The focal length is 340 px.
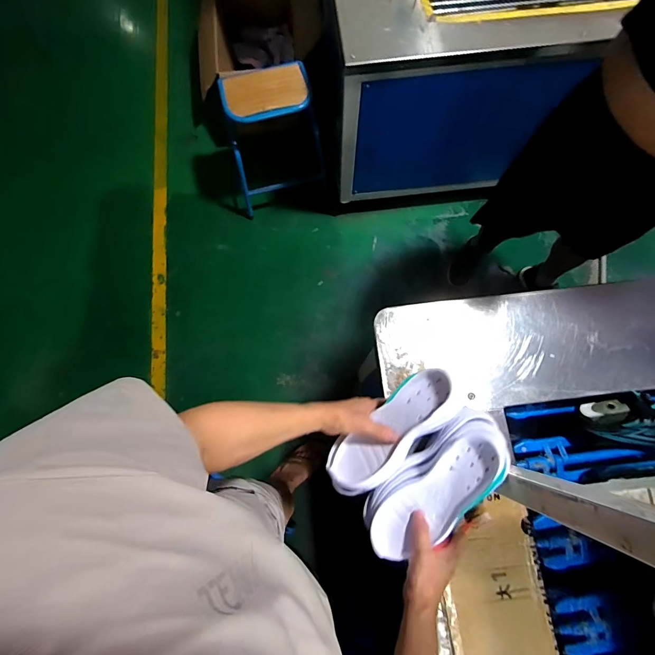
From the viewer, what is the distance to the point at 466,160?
1.36m

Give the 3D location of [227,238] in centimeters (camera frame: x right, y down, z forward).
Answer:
(-45.5, -40.7, 156.2)

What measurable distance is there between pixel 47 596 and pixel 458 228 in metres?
1.65

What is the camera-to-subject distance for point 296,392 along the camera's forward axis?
1.44 metres

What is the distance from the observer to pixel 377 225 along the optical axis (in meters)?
1.54

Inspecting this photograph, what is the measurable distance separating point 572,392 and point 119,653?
796mm

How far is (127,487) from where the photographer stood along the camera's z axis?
20.0cm

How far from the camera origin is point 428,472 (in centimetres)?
55.8

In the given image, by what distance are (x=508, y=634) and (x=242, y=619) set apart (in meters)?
0.63

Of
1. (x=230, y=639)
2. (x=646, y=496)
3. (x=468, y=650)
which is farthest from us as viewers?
(x=468, y=650)

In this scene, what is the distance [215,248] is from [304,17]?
3.645 feet

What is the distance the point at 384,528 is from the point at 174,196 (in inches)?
62.56

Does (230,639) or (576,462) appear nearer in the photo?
(230,639)

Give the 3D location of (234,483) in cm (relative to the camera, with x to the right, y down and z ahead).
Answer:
(-18.5, 31.0, 68.1)

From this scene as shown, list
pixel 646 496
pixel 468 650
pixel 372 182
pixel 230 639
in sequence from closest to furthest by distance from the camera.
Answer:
pixel 230 639 < pixel 646 496 < pixel 468 650 < pixel 372 182

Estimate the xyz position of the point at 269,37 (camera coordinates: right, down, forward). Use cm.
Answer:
(-27.9, -138.8, 163.5)

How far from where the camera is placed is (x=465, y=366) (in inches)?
28.20

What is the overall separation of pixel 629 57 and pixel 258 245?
1.25 m

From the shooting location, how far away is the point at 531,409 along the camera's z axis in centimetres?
73.5

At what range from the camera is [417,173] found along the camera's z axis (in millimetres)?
1462

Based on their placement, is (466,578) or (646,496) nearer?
(646,496)

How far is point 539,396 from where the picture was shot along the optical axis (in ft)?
2.27

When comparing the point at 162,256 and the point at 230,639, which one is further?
the point at 162,256
